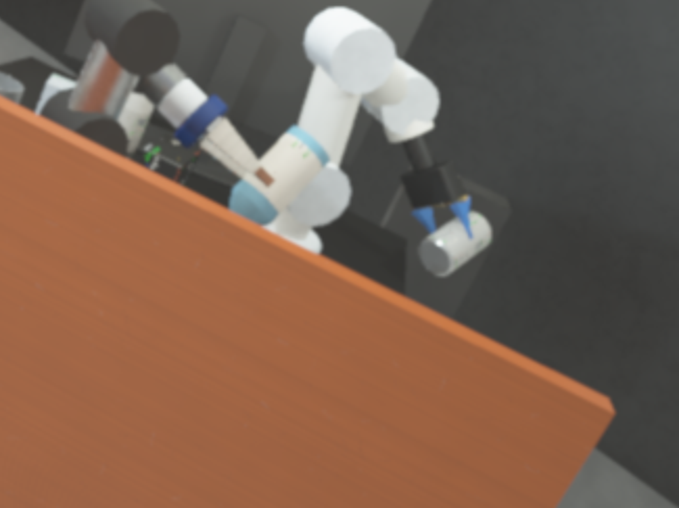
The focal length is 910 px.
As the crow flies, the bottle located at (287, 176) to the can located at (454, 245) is 0.43 m.
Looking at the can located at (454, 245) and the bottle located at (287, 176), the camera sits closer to the bottle.
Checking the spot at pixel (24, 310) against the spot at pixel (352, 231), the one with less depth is the spot at pixel (24, 310).
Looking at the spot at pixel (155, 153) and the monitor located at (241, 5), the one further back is the monitor located at (241, 5).
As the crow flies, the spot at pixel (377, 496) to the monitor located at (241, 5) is 1.09 m.
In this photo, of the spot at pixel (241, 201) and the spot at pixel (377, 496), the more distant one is the spot at pixel (241, 201).
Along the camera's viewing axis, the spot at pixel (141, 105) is 1.34 m out.
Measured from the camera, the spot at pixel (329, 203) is 1.38 m away.
